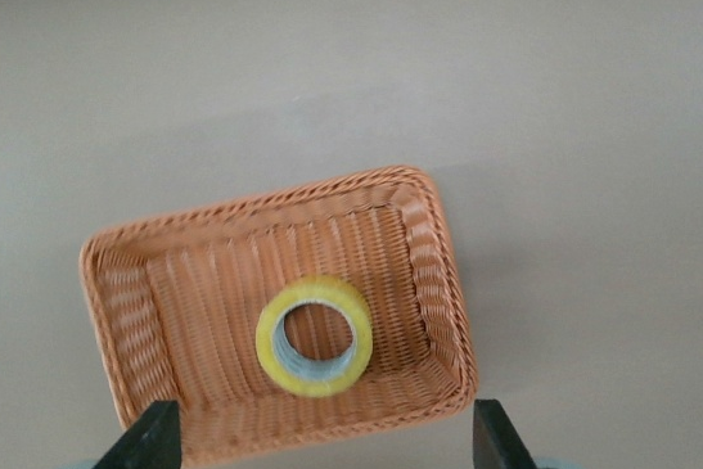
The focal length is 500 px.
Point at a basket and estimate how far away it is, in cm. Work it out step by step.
Location: (139, 309)
Endpoints: (103, 359), (459, 282)
Span in pixels = √((459 − 103)² + (359 − 282)²) = 364 px
Physical span ≈ 34.2 cm
Depth = focal length × physical span / span in pixels = 500 × 34.2 / 364 = 47.0 cm
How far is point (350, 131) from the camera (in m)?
0.508
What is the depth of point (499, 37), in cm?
49.9
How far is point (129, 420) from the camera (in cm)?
47.5
